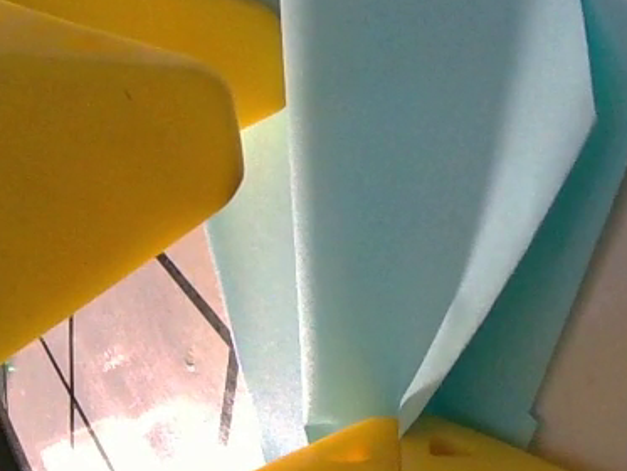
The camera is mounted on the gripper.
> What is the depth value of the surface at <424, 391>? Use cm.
8.6
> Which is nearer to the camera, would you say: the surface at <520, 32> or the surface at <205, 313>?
surface at <520, 32>
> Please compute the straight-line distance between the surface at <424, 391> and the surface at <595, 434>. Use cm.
2.2
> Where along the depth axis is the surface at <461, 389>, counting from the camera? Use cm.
8.6
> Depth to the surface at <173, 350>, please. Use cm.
16.8
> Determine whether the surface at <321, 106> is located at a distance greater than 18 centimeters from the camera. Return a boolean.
false
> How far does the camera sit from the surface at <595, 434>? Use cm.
7.2
